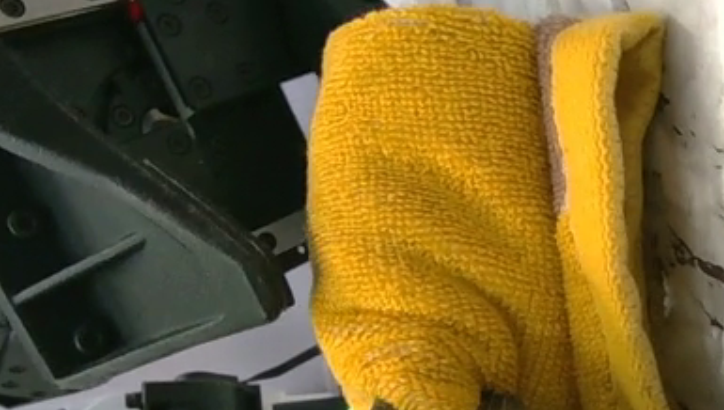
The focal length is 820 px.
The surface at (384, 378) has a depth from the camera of 129 millimetres.
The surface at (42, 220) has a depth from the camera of 201 millimetres.
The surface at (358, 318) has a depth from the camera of 139 millimetres.
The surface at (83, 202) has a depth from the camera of 185 millimetres.
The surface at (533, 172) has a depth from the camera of 141 millimetres.
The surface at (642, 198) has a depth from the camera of 136 millimetres.
